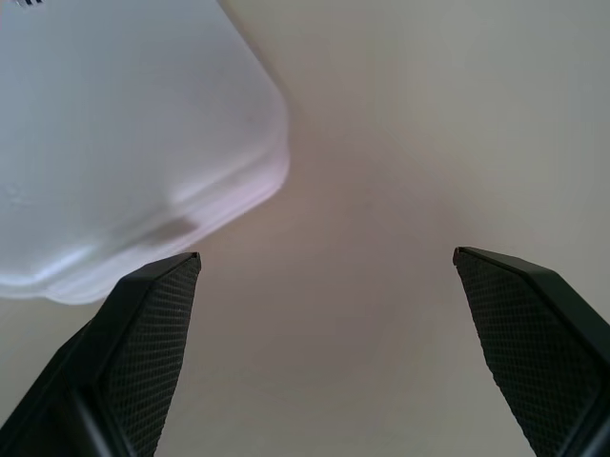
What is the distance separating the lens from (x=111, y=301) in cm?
6.7

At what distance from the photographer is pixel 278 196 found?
0.124 m

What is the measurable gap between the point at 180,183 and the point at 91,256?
34 millimetres

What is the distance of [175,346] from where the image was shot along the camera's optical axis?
0.080m

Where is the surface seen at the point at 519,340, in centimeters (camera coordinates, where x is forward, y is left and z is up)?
(7.4, -4.3, -2.2)

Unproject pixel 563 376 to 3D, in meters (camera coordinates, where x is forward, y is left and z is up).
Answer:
(0.062, -0.044, -0.025)

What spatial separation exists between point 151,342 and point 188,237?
0.051m

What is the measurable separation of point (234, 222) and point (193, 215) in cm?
1.3

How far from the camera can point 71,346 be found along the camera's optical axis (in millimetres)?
60

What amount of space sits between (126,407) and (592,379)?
73 millimetres

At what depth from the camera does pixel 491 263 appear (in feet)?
0.275

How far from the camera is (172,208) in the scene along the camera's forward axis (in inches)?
4.60

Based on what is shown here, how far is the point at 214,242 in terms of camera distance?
11.6 centimetres

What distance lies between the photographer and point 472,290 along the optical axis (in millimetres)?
93

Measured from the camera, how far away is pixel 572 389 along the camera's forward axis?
60mm

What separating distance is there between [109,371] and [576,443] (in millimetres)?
75

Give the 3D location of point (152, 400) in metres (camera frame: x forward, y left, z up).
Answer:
(0.068, 0.027, -0.031)
